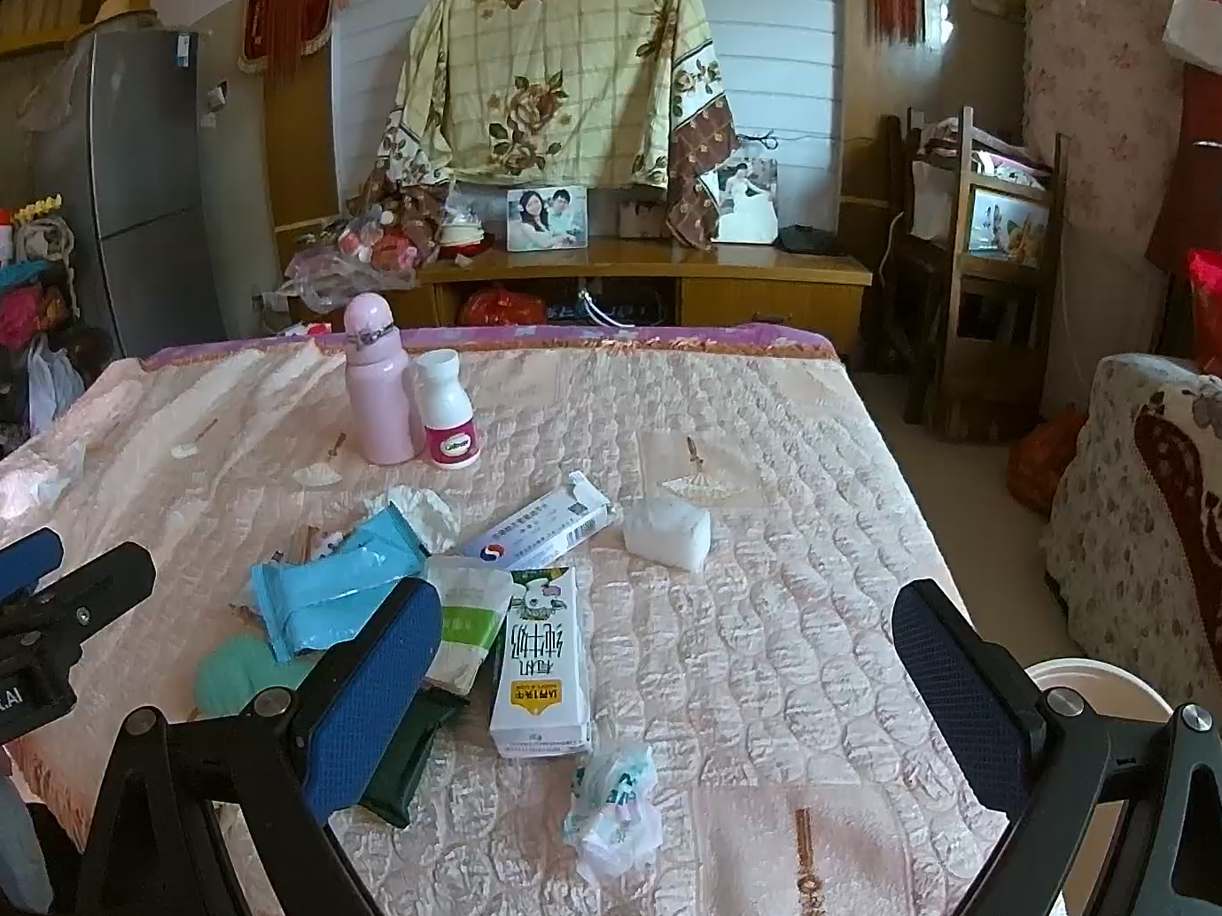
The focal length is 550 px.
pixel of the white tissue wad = [668, 530]
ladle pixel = Not found
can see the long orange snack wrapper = No
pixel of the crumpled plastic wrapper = [615, 800]
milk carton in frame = Yes
